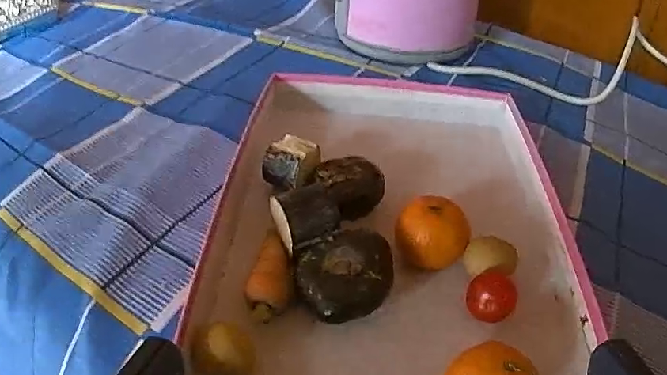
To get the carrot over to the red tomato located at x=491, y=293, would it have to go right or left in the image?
Right.

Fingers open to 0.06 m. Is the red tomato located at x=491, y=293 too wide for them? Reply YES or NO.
NO.

